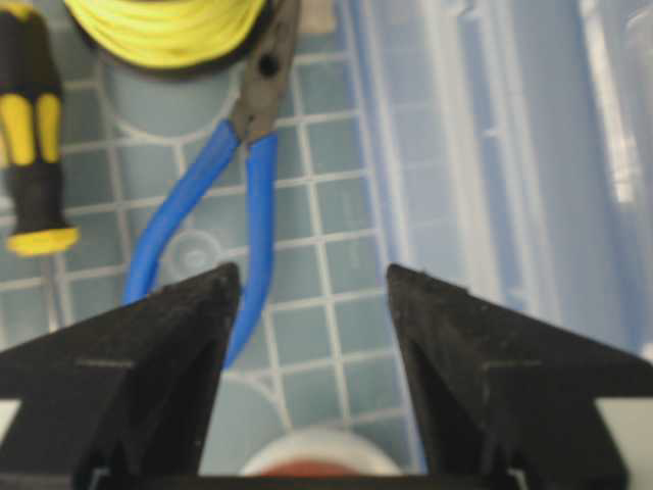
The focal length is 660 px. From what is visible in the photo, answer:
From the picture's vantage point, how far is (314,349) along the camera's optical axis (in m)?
0.276

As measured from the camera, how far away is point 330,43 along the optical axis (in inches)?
10.95

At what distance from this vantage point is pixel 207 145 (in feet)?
0.857

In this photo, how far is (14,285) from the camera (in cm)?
26.6

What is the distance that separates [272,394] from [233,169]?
0.094m

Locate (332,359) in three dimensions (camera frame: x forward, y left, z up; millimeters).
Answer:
(277, -4, -44)

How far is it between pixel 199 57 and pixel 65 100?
5.9 centimetres

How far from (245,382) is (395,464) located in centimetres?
7.1

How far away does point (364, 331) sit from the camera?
278 millimetres

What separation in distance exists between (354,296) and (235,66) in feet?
0.352

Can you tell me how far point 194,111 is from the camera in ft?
0.899

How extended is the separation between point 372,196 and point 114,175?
0.106m

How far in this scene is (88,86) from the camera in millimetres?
270

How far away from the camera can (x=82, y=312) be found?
0.267 m

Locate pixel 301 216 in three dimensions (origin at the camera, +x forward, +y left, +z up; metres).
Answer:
(0.276, 0.009, 0.016)

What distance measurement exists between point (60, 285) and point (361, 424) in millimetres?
135

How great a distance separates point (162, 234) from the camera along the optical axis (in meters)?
0.257

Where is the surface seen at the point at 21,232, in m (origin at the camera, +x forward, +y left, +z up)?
(0.242, 0.110, 0.008)
